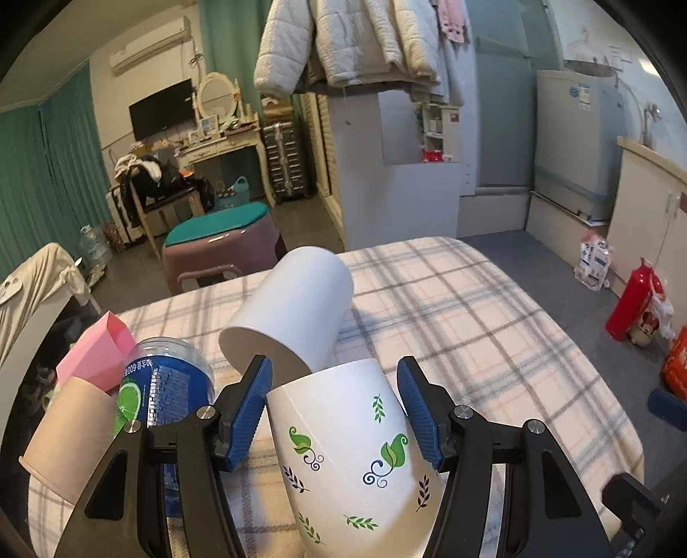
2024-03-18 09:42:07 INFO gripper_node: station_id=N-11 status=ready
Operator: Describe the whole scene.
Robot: A gripper is at a paper cup with a green and blue leaf pattern on a table covered in plaid cloth, with a few other items nearby. Behind it is a lived-in room with a stool, a dressing table with a mirror, a wall-mounted screen and an air conditioner. Jackets hang near the top, and a red fire extinguisher stands on the floor to the right.
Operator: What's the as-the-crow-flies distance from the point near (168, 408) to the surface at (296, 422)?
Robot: 9cm
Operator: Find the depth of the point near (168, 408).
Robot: 11cm
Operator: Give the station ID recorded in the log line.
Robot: N-11
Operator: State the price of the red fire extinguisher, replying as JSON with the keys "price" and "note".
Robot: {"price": null, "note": "The price can't be told from the photo."}
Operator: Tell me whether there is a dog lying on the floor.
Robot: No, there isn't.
